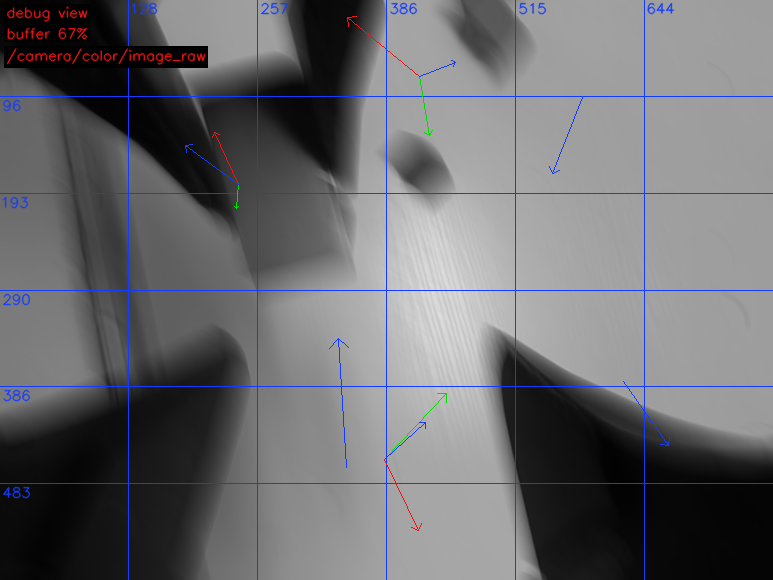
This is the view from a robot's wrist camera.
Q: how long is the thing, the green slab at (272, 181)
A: approximately 58 millimetres
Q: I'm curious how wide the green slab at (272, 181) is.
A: approximately 28 millimetres
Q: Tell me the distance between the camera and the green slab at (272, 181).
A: approximately 133 millimetres
